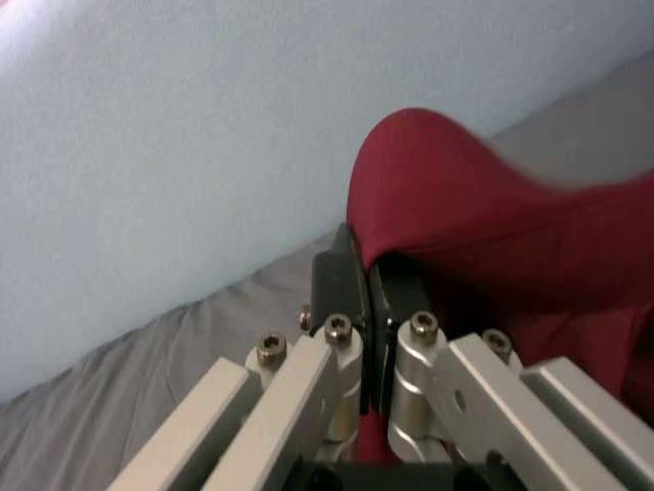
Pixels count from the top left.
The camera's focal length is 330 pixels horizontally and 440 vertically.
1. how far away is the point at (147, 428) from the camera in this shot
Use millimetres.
437 mm
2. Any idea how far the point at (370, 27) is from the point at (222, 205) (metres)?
0.276 m
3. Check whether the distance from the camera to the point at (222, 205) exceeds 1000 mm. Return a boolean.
false
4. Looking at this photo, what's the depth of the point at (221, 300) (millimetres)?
531 mm
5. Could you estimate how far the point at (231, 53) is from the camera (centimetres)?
39.5 cm
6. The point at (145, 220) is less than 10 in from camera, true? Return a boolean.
false
